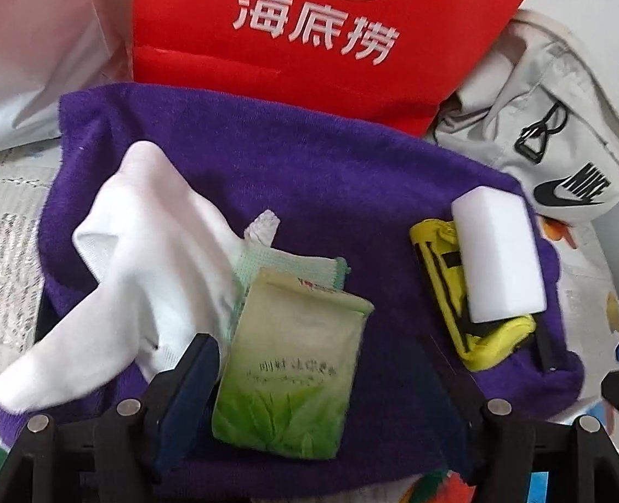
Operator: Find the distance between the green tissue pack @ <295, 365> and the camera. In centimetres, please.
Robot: 12.5 centimetres
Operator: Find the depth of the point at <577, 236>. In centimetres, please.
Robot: 36.0 centimetres
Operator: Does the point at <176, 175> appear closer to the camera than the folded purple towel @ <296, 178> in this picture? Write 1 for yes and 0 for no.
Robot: 1
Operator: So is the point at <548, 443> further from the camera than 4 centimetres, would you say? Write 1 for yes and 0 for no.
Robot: 1
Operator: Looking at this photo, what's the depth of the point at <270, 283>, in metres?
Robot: 0.133 metres
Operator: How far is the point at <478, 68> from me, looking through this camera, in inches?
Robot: 9.0 inches
